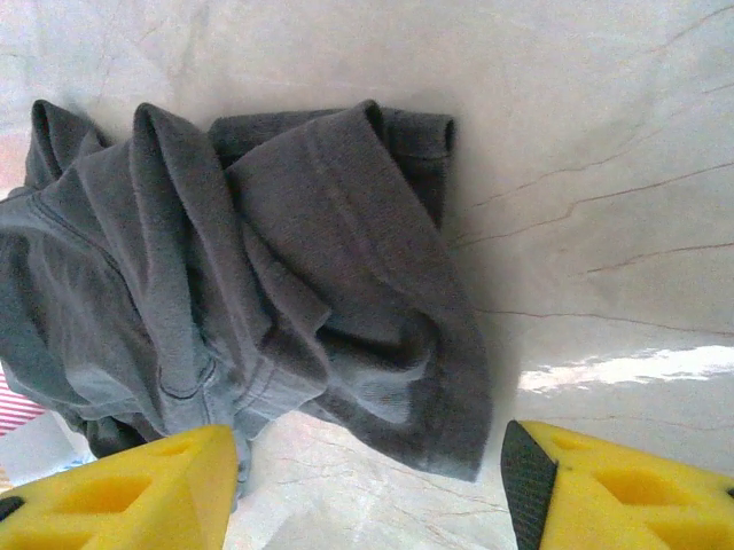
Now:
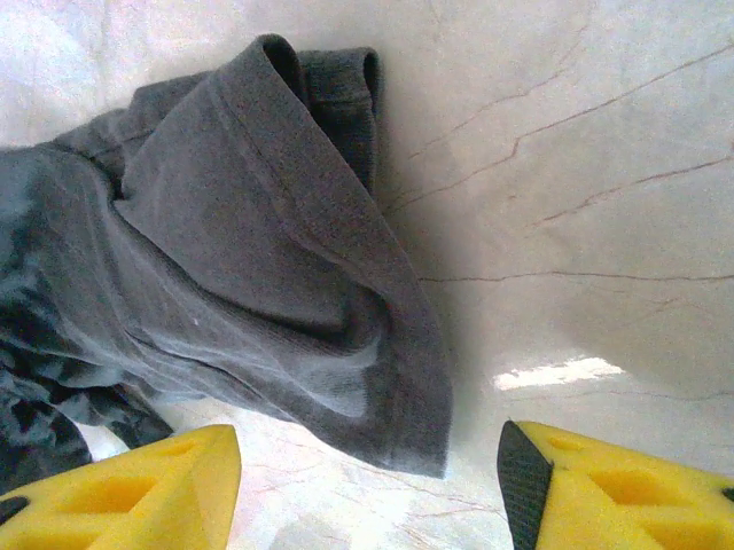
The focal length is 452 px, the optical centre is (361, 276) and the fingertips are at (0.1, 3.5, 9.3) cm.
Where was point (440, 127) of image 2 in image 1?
[504, 186]
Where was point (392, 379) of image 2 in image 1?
[435, 393]
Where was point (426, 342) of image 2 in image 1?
[472, 363]
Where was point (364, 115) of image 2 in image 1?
[440, 171]
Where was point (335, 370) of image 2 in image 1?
[386, 382]
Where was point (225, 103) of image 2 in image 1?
[322, 153]
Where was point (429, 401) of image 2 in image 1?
[469, 415]
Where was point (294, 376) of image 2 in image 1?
[350, 385]
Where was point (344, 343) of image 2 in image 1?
[400, 360]
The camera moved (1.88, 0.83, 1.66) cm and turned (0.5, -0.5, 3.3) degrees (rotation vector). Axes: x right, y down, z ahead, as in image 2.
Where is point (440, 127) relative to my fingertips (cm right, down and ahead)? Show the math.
Same point in image 1: (504, 186)
Lens distortion: small
Corrected for the turn = (504, 186) rotated by (-0.5, 0.5, -3.3) degrees = (503, 182)
Disparity in x = 503 - 440 = 63 px
Pixels from centre = 503 - 361 = 142 px
Depth = (focal length · move right - pixels from centre · move ahead) / disparity = (452 · 1.88 - 142 · 1.66) / 63 = (849.76 - 235.72) / 63 = 614.04 / 63 = 9.7 cm
Right of the camera = (x - centre x) · depth / focal length = (440 - 361) · 9.7 / 452 = 1.7 cm
Down from the camera = (y - centre y) · depth / focal length = (127 - 276) · 9.7 / 452 = -3.2 cm
From the fingertips = (right, down, depth) - fingertips = (1.7, -3.2, 9.7) - (0.1, 3.5, 9.3) = (1.6, -6.7, 0.4) cm
Would closing now pinch that exact spot? no
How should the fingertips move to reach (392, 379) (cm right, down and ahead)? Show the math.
Same point in image 1: (435, 393)
Lens distortion: small
Corrected for the turn = (435, 393) rotated by (-0.5, 0.5, -3.3) degrees = (446, 393)
Disparity in x = 446 - 392 = 54 px
Pixels from centre = 446 - 361 = 85 px
Depth = (focal length · move right - pixels from centre · move ahead) / disparity = (452 · 1.88 - 85 · 1.66) / 54 = (849.76 - 141.1) / 54 = 708.66 / 54 = 13.1 cm
Right of the camera = (x - centre x) · depth / focal length = (392 - 361) · 13.1 / 452 = 0.9 cm
Down from the camera = (y - centre y) · depth / focal length = (379 - 276) · 13.1 / 452 = 3.0 cm
From the fingertips = (right, down, depth) - fingertips = (0.9, 3.0, 13.1) - (0.1, 3.5, 9.3) = (0.8, -0.5, 3.8) cm
Would closing now pinch that exact spot? no
